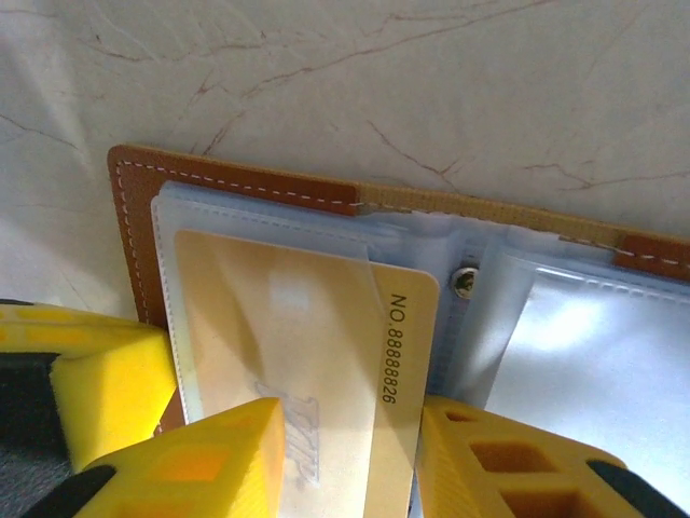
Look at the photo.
Which half, bottom or top, does the card holder near (238, 185) occupy after the frame is given a three-quarter turn anticlockwise?
(a) bottom
(b) top
=> b
With x increasing rightward, is the step dx from the card holder near (238, 185) to the image centre positive?
(a) yes
(b) no
=> a
